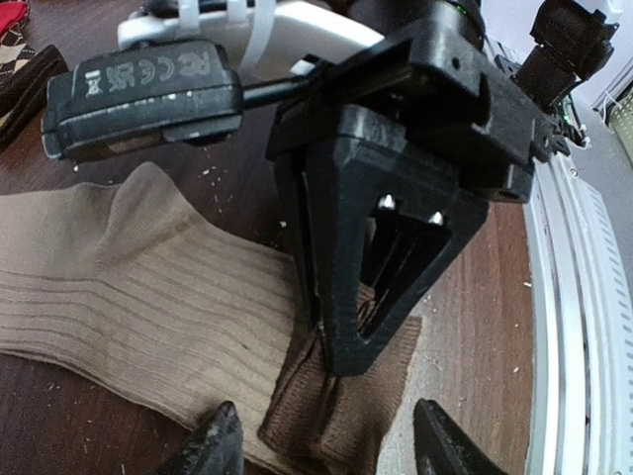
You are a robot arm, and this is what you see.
**Question:** So how far is the spot at pixel (464, 323) from the spot at pixel (197, 436)?
(A) 29 centimeters
(B) 13 centimeters
**Answer:** (B)

**Question:** So how far is the spot at pixel (483, 231) from the spot at pixel (375, 388)?
(A) 7 centimeters
(B) 12 centimeters
**Answer:** (B)

**Question:** So how far is the spot at pixel (132, 200) from the spot at pixel (568, 67)?
(A) 40 centimeters
(B) 22 centimeters
**Answer:** (A)

**Question:** depth from camera for the spot at pixel (375, 388)
(A) 118 centimeters
(B) 55 centimeters
(C) 26 centimeters
(D) 12 centimeters
**Answer:** (D)

